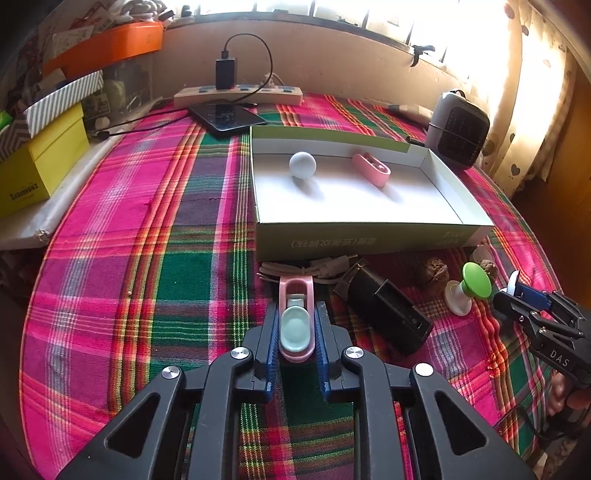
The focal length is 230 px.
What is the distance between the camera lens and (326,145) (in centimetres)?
23.8

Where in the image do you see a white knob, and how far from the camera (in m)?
(302,165), 0.200 m

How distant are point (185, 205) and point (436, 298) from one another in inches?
8.66

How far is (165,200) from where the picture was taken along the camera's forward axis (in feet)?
0.578

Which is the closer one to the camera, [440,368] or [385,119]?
[440,368]

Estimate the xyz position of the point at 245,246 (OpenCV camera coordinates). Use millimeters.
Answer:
(-35, -4, 159)

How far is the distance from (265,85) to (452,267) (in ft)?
1.460

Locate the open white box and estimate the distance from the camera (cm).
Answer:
(354, 231), 14.0 cm

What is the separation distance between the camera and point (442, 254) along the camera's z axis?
182mm

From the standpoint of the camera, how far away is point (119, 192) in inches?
6.99

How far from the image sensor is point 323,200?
19.8 cm

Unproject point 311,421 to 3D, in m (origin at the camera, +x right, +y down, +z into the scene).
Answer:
(0.008, 0.090, 0.096)

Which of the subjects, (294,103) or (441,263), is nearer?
(441,263)

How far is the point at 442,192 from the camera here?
0.246m

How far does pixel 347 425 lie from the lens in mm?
95

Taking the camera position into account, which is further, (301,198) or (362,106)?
(362,106)

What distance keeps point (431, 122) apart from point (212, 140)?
351 mm

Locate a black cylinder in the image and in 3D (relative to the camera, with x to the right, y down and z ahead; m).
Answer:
(386,314), at (0.052, 0.036, 0.119)

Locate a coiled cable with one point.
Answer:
(310, 271)

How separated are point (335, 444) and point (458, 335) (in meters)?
0.120

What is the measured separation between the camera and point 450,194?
0.233 meters
